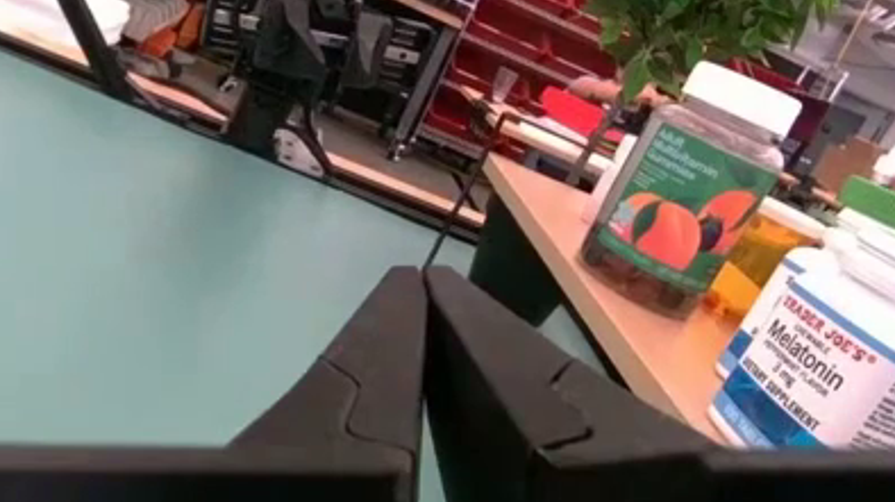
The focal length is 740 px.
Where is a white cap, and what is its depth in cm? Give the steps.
Position in the image: (723, 87)
Edges: (691, 75), (793, 120)
Apparent span = √((793 − 691)² + (120 − 75)²) = 111 px
Real span ≈ 4.7 cm
Depth = focal length × real span / apparent span = 740 × 4.7 / 111 = 31.3 cm
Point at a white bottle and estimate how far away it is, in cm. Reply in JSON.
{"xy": [855, 375], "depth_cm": 20.3}
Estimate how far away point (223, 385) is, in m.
0.409
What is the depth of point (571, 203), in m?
0.521
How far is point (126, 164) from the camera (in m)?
0.635
